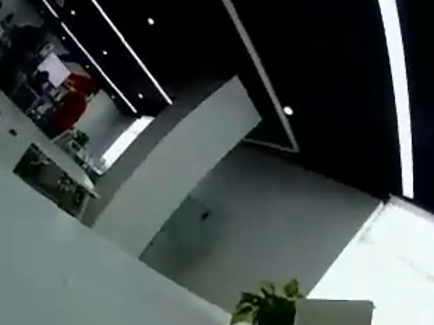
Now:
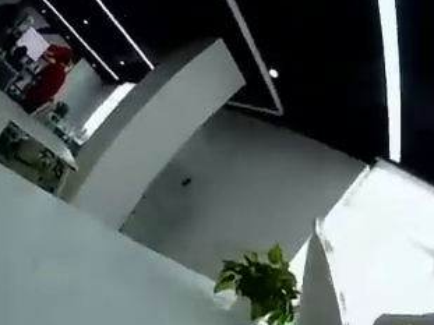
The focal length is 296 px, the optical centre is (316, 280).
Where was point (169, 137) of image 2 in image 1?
[187, 171]
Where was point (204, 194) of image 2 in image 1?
[221, 229]
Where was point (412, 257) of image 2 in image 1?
[426, 292]
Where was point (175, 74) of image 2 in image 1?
[192, 109]
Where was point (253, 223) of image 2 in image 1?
[269, 260]
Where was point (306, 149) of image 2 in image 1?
[321, 187]
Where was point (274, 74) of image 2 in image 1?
[288, 111]
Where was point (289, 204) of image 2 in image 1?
[305, 241]
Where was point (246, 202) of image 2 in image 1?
[262, 239]
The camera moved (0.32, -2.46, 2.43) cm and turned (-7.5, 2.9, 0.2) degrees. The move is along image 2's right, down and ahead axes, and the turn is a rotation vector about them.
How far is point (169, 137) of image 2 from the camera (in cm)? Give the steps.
In image 1: (187, 171)
Lens distortion: too large to triangulate
Estimated depth ≈ 239.4 cm
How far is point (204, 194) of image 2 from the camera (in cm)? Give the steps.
In image 1: (221, 229)
Lens distortion: too large to triangulate
Estimated depth ≈ 309.6 cm
